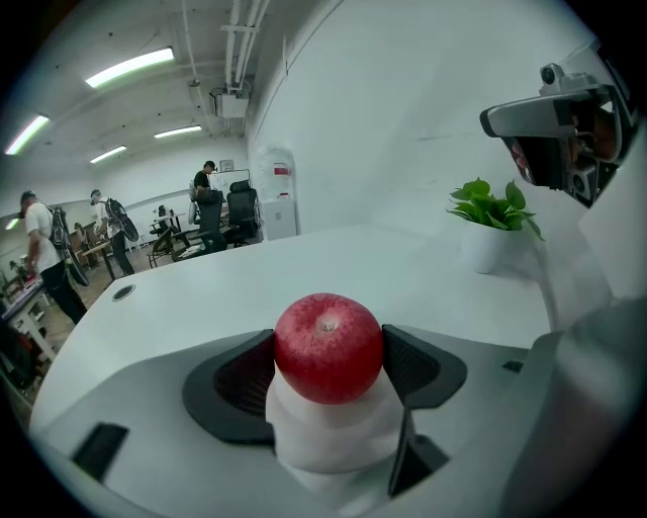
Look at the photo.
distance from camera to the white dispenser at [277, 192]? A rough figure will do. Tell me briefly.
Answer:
The white dispenser at [277, 192] sits about 49 inches away.
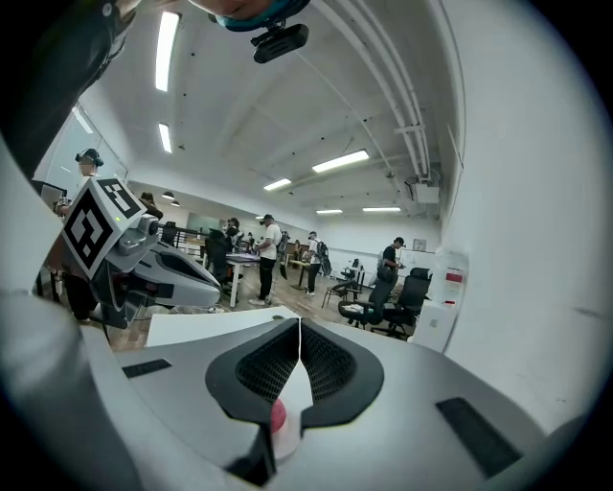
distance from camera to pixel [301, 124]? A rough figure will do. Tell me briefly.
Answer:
Pixel [301, 124] sits about 95 inches away.
